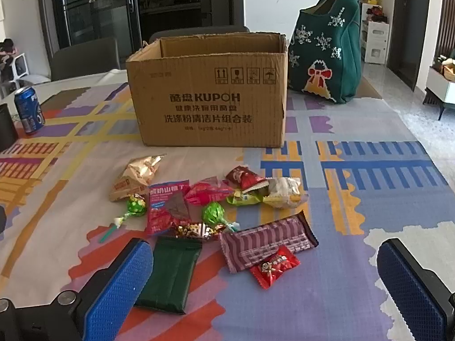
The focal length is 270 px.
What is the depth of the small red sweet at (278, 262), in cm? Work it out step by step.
Actual span ≈ 4.2 cm
Edge pixels: (256, 280), (292, 253)
Span in the image = √((292 - 256)² + (280 - 253)²) = 45 px
Distance = focal length · actual span / span in the image = 270 · 4.2 / 45 = 25.2 cm
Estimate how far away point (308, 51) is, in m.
0.509
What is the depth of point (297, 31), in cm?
50.1
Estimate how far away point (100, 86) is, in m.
0.714
